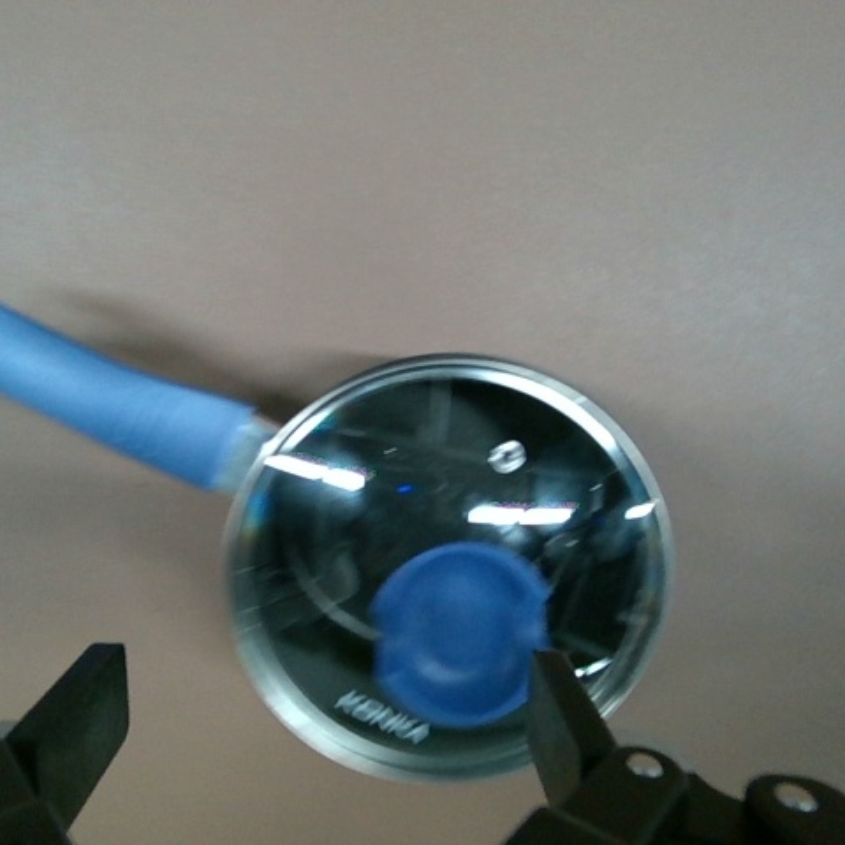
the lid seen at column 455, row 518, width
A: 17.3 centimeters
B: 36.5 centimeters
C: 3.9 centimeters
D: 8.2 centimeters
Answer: A: 17.3 centimeters
